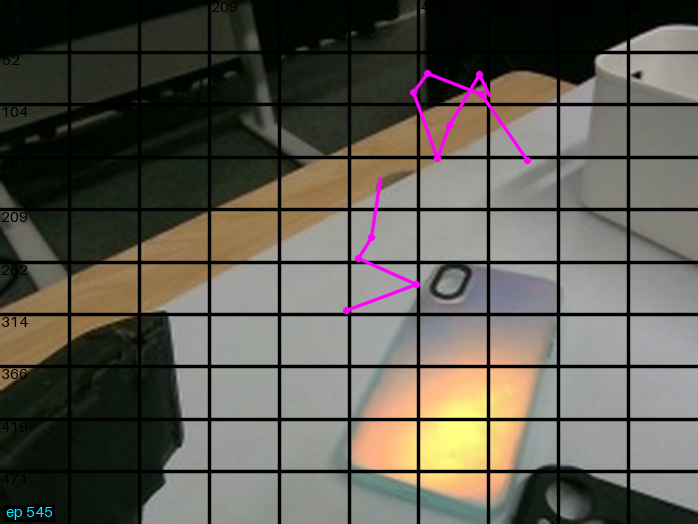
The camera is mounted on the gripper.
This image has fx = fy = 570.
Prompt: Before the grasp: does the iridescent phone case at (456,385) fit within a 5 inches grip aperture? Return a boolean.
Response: True

